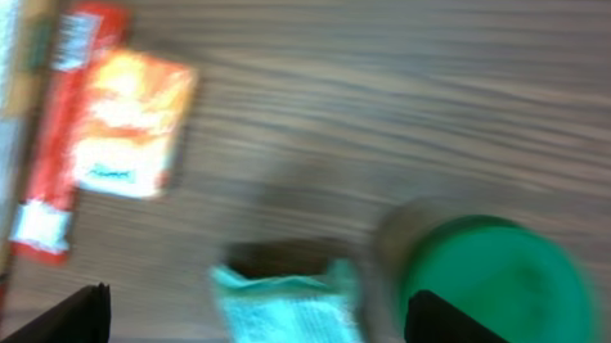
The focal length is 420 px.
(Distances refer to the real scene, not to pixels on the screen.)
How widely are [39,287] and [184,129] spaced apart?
0.134 metres

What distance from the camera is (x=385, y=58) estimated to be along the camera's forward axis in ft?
0.761

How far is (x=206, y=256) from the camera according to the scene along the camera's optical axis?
9.42 inches

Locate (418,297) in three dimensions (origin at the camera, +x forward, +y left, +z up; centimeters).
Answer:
(9.3, -2.4, -2.7)

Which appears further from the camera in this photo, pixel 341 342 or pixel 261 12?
pixel 261 12

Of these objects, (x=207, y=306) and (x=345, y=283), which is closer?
(x=345, y=283)

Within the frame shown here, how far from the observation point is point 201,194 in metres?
0.237

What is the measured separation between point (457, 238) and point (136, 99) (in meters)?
0.163

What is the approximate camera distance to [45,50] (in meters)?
0.224

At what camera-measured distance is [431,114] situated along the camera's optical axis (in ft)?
0.766

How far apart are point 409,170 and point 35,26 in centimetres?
22.3

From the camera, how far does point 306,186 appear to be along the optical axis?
0.775 feet

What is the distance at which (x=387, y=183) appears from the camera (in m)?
0.236

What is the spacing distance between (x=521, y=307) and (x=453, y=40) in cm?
14.1

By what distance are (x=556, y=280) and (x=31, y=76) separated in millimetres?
265

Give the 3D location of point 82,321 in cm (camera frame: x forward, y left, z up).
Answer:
(7.8, 4.4, -3.0)

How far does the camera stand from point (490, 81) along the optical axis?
0.232 meters

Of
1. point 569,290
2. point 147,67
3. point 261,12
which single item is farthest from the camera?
point 261,12

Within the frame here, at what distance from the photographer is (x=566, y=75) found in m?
0.231

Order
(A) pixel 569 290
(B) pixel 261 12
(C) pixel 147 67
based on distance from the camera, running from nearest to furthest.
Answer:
(A) pixel 569 290 < (C) pixel 147 67 < (B) pixel 261 12

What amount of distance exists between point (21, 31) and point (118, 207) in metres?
0.112

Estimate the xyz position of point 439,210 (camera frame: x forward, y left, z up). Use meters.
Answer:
(0.236, -0.072, -0.021)

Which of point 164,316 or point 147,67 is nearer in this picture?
point 147,67
